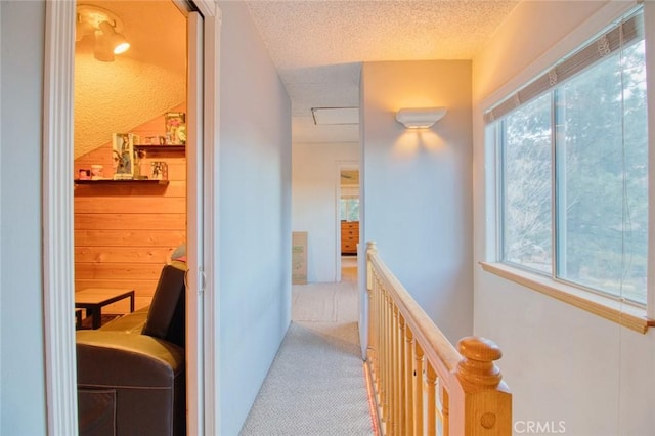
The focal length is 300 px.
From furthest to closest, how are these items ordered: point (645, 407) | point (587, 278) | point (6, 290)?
1. point (587, 278)
2. point (645, 407)
3. point (6, 290)

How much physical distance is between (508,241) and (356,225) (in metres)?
7.12

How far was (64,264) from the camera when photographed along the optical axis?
62 cm

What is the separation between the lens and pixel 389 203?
8.56ft

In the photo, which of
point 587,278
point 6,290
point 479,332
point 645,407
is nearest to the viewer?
point 6,290

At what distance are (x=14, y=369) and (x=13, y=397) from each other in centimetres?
5

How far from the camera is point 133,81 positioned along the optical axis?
2.27 m

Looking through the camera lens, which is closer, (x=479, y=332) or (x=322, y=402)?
(x=322, y=402)

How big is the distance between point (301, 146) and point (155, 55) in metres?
3.40

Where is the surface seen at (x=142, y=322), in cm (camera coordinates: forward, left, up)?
(202, 123, -70)

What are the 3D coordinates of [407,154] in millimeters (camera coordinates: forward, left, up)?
(2604, -691, 550)

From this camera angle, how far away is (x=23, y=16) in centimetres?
55

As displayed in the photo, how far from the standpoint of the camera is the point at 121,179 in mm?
2676

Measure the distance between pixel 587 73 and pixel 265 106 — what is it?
75.8 inches

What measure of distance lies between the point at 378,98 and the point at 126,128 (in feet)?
7.41

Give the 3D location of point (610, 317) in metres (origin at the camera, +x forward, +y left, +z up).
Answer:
(1.28, -1.19, -0.42)

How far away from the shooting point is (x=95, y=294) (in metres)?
2.46

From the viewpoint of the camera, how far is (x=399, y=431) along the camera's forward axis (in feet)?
4.01

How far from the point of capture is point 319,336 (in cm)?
305

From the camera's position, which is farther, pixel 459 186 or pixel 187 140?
pixel 459 186

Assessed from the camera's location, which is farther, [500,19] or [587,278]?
[500,19]

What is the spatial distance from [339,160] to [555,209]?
3.91m

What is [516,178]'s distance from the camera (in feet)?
7.24
